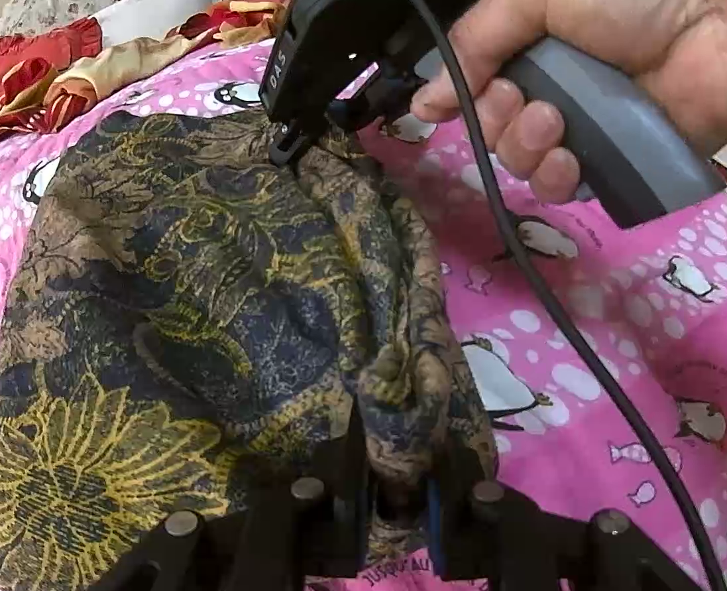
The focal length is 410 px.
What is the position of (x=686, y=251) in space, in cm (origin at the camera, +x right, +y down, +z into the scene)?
(23.1, -3.4, 22.3)

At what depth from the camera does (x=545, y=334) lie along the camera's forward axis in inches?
7.06

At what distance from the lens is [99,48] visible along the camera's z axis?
560 millimetres

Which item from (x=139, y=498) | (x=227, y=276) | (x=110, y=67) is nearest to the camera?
(x=139, y=498)

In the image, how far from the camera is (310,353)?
13.2 cm

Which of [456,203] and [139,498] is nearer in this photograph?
[139,498]

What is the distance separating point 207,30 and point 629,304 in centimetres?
54.3

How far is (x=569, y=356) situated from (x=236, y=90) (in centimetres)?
29.5

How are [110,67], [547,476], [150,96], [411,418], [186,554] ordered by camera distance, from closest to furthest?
1. [186,554]
2. [411,418]
3. [547,476]
4. [150,96]
5. [110,67]

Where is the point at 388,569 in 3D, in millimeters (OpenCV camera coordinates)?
(7, 89, 110)

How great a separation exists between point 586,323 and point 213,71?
353 millimetres

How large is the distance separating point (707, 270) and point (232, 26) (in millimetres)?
570

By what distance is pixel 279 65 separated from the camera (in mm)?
141

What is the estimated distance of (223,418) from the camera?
120mm

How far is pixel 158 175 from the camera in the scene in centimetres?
20.9

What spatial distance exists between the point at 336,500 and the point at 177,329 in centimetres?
9.9

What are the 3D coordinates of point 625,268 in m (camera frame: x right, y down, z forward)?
(0.156, -0.017, 0.207)

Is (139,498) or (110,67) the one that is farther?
(110,67)

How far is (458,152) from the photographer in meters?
0.258

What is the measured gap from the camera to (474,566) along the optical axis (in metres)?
0.063

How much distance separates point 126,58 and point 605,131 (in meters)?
0.488

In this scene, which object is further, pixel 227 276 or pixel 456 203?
pixel 456 203

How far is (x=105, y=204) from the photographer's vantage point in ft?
0.636
